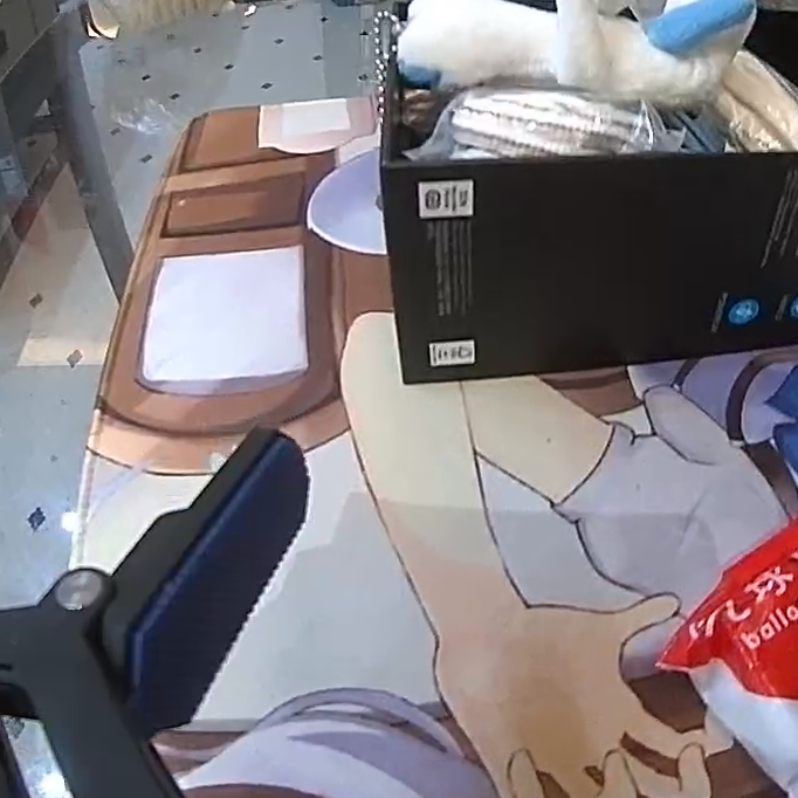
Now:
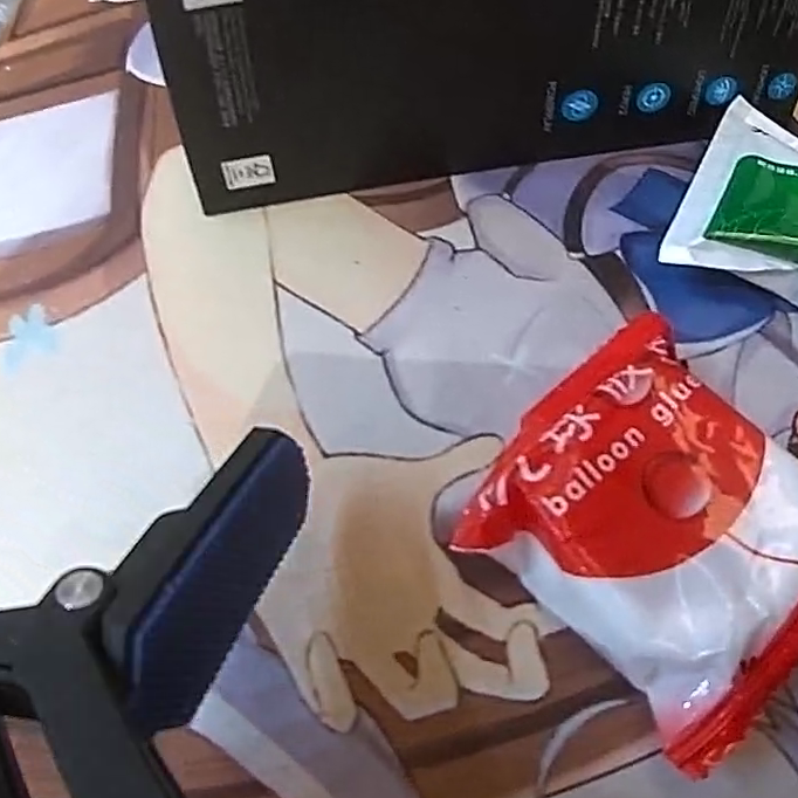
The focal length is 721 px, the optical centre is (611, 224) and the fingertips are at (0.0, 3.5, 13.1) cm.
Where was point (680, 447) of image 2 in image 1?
out of view
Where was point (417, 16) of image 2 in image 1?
[620, 238]
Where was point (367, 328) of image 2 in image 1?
[562, 499]
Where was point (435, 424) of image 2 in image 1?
[623, 583]
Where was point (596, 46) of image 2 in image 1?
[764, 265]
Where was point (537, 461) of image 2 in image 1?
[741, 606]
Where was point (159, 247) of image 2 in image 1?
[362, 408]
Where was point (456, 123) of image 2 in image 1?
[638, 323]
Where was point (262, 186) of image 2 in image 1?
[462, 365]
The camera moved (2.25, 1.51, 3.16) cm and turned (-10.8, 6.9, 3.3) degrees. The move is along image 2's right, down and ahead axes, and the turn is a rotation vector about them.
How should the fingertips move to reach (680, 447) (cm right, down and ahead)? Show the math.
In image 1: out of view, so can't triangulate
Depth ≈ 11.8 cm
Right of the camera ≈ 1.2 cm
Down from the camera ≈ 3.8 cm
Offset = (right, down, depth) − fingertips = (1.2, 3.8, 11.8) − (0.0, 3.5, 13.1) = (1.2, 0.3, -1.3) cm
If I closed now, would that point be between the fingertips? yes
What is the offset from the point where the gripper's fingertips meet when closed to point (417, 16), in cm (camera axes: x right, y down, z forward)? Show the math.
In image 1: (620, 238)
Lens distortion: too large to triangulate
Depth ≈ 15.1 cm
Right of the camera ≈ -4.3 cm
Down from the camera ≈ -4.6 cm
Offset = (right, down, depth) − fingertips = (-4.3, -4.6, 15.1) − (0.0, 3.5, 13.1) = (-4.3, -8.1, 2.0) cm
If I closed now, would that point be between the fingertips? no
